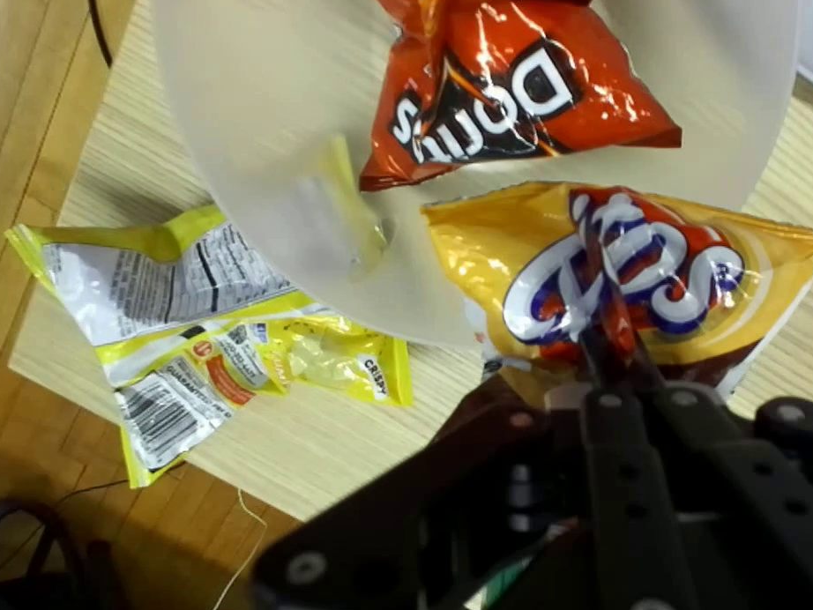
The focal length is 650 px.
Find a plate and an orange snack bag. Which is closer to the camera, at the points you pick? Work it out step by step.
Plate: at (270, 55), depth ~ 24.6 cm
Orange snack bag: at (709, 267), depth ~ 15.0 cm
Comparison: 15.0 < 24.6
Closer: orange snack bag
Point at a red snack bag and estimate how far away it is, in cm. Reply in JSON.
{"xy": [512, 86], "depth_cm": 20.7}
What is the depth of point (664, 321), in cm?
15.1
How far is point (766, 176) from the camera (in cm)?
28.7
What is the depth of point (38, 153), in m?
1.062
